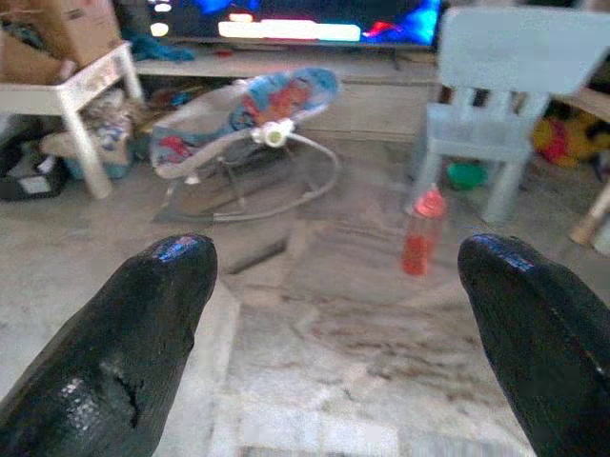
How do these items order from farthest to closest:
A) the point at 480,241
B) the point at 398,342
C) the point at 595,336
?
1. the point at 398,342
2. the point at 480,241
3. the point at 595,336

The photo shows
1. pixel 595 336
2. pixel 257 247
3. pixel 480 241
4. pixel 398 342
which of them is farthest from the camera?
pixel 257 247

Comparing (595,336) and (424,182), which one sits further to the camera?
(424,182)

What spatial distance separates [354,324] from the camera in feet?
3.130

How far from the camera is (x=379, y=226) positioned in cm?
121.7

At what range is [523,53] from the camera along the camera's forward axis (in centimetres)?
92.0

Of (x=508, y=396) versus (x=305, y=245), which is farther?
(x=305, y=245)

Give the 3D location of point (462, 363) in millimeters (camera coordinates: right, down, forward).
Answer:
(363, 321, 882)

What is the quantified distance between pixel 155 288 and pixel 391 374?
88.7 cm

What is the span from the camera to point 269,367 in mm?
879

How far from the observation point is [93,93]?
1250 mm

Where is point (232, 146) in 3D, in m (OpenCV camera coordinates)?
(-0.216, -0.231, 1.148)

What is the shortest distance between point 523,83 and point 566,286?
1.076m

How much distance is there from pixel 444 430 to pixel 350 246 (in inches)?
21.06

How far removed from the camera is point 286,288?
104.1 centimetres

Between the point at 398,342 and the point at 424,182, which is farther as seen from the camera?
the point at 424,182

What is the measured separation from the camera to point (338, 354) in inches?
35.35

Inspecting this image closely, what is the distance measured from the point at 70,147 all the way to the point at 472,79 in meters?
1.258

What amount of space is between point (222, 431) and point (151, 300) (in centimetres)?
83.9

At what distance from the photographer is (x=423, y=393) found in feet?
2.741

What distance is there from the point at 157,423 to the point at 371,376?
86.3cm

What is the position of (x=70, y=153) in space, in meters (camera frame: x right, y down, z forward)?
(-0.798, -0.238, 1.310)

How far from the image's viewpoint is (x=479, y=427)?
787 millimetres
